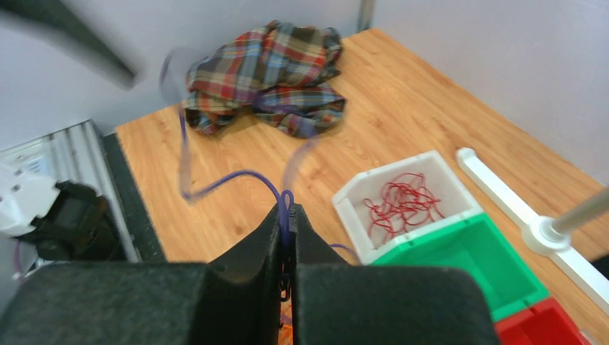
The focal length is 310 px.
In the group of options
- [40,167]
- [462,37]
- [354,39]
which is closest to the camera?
[40,167]

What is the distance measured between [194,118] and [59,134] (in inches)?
11.21

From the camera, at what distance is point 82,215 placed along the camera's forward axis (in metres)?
0.375

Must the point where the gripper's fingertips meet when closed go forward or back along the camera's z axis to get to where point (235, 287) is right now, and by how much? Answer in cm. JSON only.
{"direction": "back", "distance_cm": 10.6}

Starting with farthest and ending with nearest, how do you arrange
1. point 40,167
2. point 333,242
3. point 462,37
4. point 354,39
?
point 354,39
point 462,37
point 40,167
point 333,242

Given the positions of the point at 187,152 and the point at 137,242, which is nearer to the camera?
the point at 137,242

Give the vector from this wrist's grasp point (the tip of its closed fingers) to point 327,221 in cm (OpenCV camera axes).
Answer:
(4.9, 6.3, 36.0)

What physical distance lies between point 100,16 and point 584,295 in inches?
34.54

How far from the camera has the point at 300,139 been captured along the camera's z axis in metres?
0.612

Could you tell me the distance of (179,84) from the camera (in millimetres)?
694

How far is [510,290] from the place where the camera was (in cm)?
41.1

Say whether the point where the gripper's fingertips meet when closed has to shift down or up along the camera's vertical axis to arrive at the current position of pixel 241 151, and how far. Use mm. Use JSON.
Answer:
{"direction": "up", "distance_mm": 57}

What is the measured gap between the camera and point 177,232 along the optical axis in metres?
0.496

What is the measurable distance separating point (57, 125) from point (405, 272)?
772mm

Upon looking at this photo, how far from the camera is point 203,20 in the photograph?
2.056 ft

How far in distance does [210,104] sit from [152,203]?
20.1 centimetres

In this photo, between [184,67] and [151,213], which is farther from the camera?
[184,67]

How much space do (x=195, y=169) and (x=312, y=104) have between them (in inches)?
9.94

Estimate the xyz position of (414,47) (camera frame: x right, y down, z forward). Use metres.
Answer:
(0.283, -0.309, 0.773)

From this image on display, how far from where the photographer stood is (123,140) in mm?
610

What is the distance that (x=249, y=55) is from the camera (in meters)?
0.565

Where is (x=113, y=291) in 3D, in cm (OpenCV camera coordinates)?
(-2.0, 1.3, 3.2)

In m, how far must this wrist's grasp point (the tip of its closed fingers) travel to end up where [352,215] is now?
0.330

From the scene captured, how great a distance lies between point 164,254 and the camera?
1.577ft

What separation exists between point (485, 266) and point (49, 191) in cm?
57.8

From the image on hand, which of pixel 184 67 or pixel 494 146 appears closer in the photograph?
pixel 494 146

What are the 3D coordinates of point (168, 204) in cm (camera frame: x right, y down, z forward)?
(-22.8, 5.8, 52.6)
